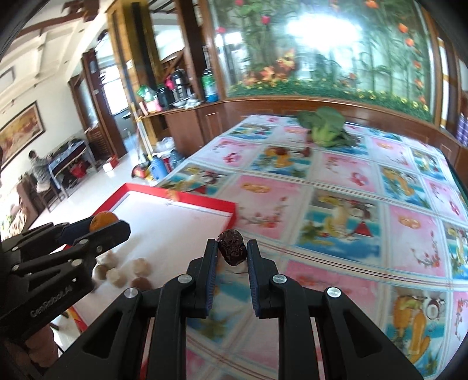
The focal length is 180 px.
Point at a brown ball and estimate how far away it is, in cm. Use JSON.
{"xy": [231, 245], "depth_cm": 11.5}
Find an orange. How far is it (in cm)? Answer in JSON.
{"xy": [104, 218], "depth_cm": 11.8}
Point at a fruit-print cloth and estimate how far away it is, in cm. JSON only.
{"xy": [371, 219], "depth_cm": 21.0}
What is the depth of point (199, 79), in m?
1.304
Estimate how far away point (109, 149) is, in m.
2.952
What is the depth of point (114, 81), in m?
3.136
